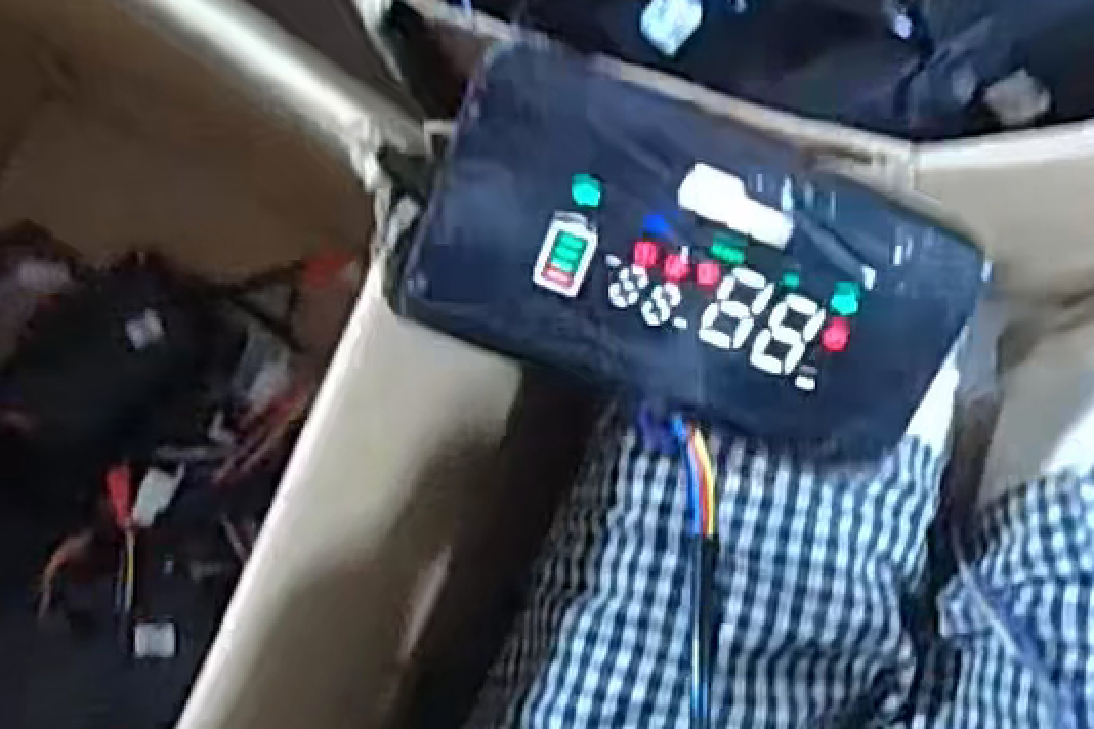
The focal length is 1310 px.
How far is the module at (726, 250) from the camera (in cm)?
39.2
